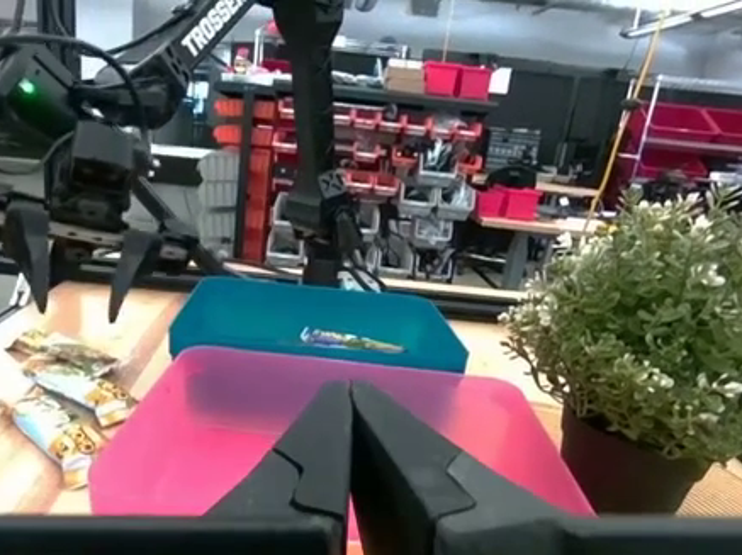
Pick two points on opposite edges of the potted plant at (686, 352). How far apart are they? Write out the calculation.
Real span ~ 15.2 cm
Edge pixels: (625, 198), (728, 458)
Span in pixels = sqrt((728 - 625)**2 + (458 - 198)**2) = 280 px
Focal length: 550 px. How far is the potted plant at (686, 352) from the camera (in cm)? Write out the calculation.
Distance from the camera = focal length * real span / span in pixels = 550 * 15.2 / 280 = 29.9 cm
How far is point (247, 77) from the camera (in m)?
2.683
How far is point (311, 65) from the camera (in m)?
0.641
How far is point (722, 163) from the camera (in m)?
3.408
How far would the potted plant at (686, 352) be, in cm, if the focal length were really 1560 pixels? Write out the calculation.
Distance from the camera = focal length * real span / span in pixels = 1560 * 15.2 / 280 = 84.7 cm
